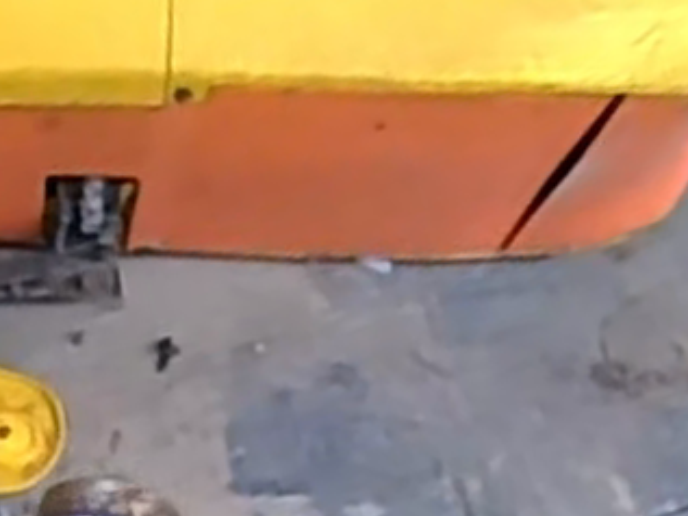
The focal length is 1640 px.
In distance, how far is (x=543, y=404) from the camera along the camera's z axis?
100.2 centimetres

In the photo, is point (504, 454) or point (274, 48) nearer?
point (274, 48)

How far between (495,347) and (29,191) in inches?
11.85

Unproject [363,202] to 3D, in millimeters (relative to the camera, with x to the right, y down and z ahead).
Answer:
(11, -32, 942)

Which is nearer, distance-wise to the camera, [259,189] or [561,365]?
[259,189]

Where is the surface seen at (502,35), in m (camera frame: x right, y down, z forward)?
(0.077, -0.109, 0.818)

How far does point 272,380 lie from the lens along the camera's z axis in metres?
0.973

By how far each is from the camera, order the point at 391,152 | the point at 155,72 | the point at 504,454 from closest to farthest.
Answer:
1. the point at 155,72
2. the point at 391,152
3. the point at 504,454

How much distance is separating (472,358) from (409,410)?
5.6 centimetres

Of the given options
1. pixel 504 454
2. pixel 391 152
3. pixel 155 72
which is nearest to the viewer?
pixel 155 72

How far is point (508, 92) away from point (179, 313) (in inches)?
11.09

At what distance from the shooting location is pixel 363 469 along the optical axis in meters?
0.951

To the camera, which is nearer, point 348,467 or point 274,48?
point 274,48

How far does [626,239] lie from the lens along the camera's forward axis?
3.519ft

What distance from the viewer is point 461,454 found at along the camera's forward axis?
3.188 feet

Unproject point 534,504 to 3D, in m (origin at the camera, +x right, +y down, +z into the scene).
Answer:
(0.108, 0.140, 0.964)

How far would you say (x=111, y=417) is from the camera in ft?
3.133

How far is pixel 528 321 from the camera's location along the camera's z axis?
1.028m

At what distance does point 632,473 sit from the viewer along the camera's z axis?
0.987m

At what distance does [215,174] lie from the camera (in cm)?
90.1

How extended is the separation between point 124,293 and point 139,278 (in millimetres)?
15

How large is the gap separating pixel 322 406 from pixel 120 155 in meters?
0.198

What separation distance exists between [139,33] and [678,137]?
41.8cm
